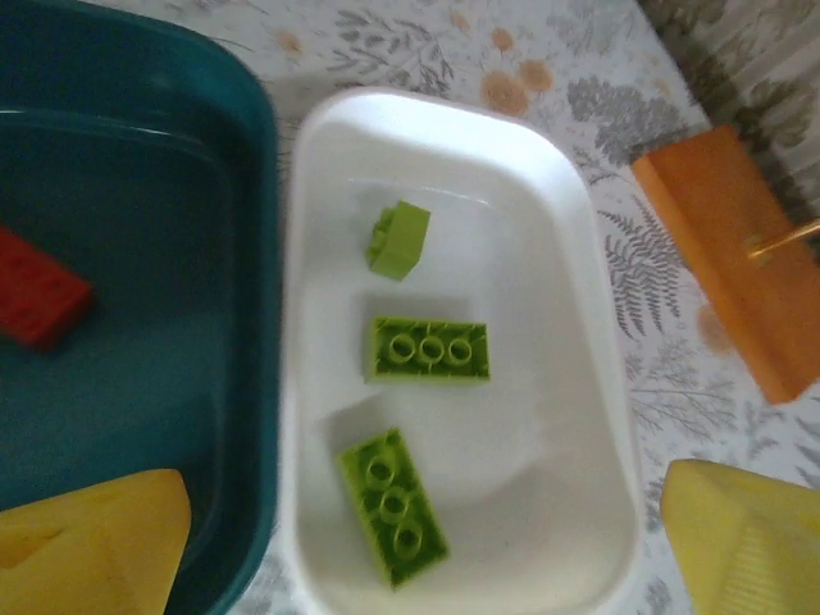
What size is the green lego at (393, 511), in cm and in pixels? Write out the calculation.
Real span ≈ 6.2 cm
Endpoints: (365, 442), (419, 571)
Span in pixels = √((419 - 365)² + (571 - 442)²) = 140 px
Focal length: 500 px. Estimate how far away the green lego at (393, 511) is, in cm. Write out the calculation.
Depth = focal length · real span / span in pixels = 500 · 6.2 / 140 = 22.1 cm
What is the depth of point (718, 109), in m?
0.502
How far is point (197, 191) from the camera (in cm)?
26.1
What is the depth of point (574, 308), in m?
0.274
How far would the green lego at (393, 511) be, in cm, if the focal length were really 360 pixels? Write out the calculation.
Depth = focal length · real span / span in pixels = 360 · 6.2 / 140 = 15.9 cm
